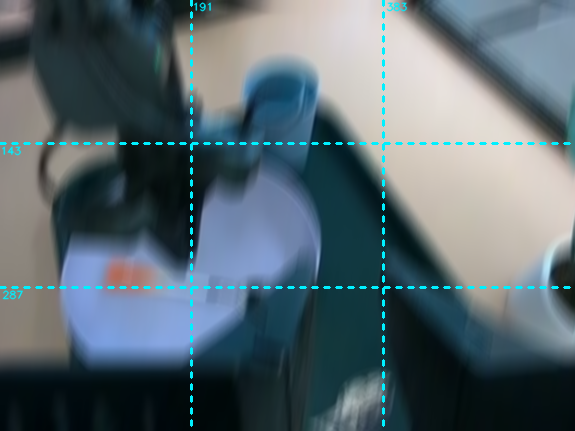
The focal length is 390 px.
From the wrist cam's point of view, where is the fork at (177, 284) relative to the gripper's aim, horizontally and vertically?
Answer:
left 15.7 centimeters; down 15.5 centimeters
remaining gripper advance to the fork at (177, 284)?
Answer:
about 25.5 centimeters
